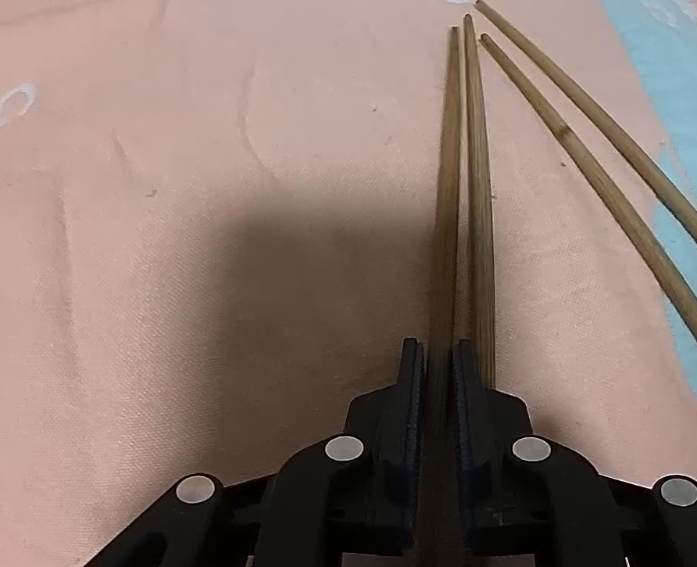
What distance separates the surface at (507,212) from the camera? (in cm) 15.5 centimetres.
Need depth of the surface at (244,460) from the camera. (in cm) 11.5 centimetres.
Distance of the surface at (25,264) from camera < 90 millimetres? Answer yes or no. No.
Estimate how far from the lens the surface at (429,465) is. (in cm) 11.8 centimetres.
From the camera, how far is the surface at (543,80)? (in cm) 19.2 centimetres.
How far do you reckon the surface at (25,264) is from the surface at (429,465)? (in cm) 13.8 centimetres.
